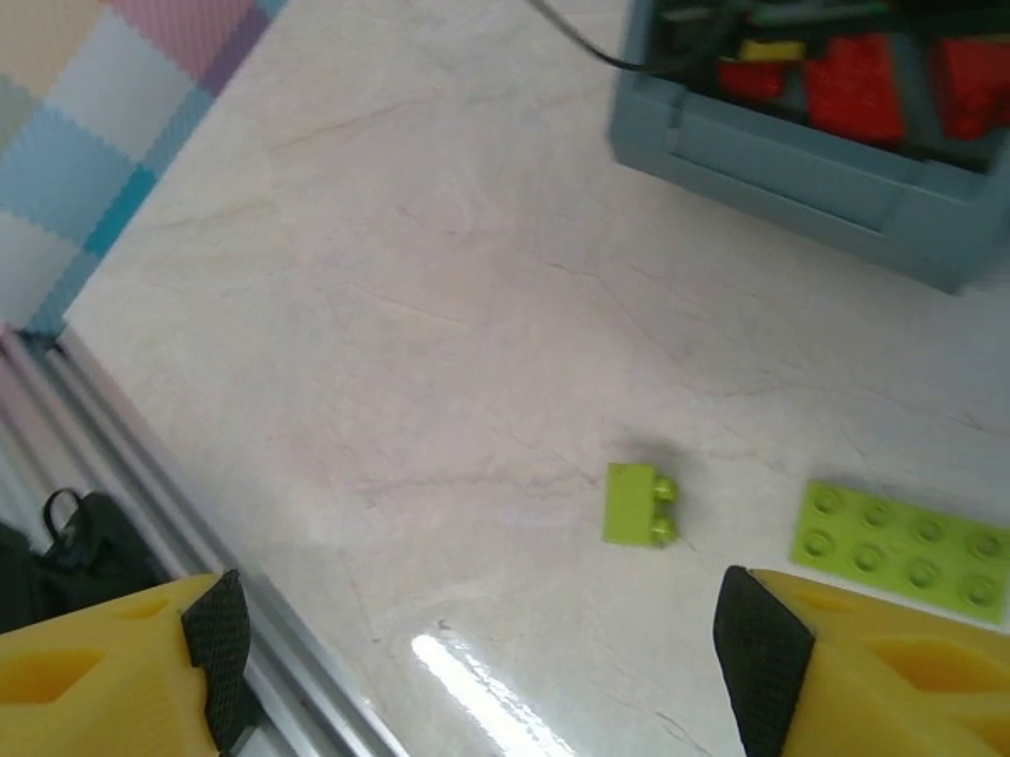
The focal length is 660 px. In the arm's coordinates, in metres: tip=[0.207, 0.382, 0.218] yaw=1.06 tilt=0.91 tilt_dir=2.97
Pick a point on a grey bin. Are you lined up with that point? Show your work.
Grey bin: pixel (927, 220)
Going straight down, the gripper lands at: (680, 614)
Offset right in the image ≈ 0.107 m
Offset up in the image ≈ 0.123 m
Image right, in the arm's axes = (cos(yaw), sin(yaw)) = (cos(1.06), sin(1.06)) = (0.489, 0.872)
Image up, in the arm's axes = (-sin(yaw), cos(yaw)) = (-0.872, 0.489)
Move = offset right × image right + offset up × image up = 0.107 × (0.489, 0.872) + 0.123 × (-0.872, 0.489) = (-0.055, 0.153) m
New position = tip + move = (0.207, 0.382) + (-0.055, 0.153) = (0.152, 0.535) m
Distance to move = √((-0.055)² + 0.153²) = 0.163 m
Lined up (within 0.02 m)? 0.163 ≥ 0.02, so no
